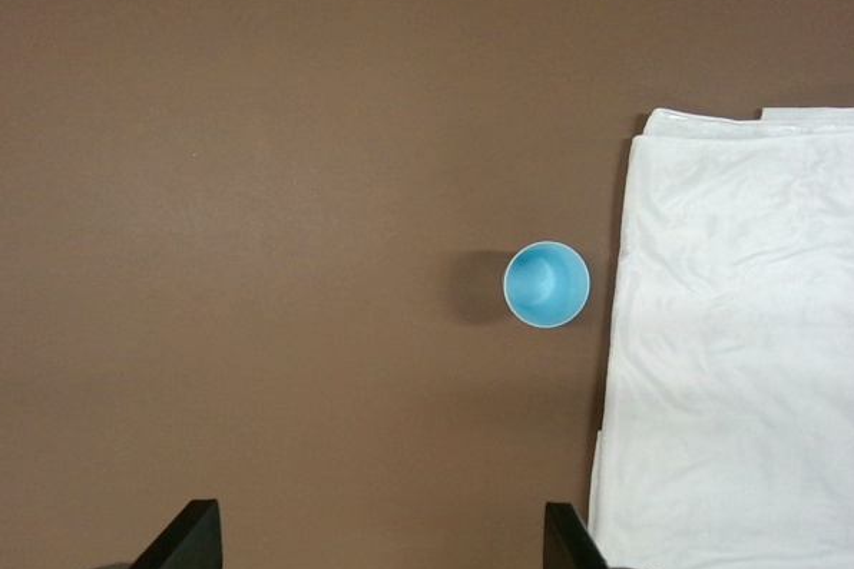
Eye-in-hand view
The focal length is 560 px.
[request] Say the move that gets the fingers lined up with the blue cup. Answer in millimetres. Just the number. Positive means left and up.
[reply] -143, +76
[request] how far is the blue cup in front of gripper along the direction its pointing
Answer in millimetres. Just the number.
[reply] 413
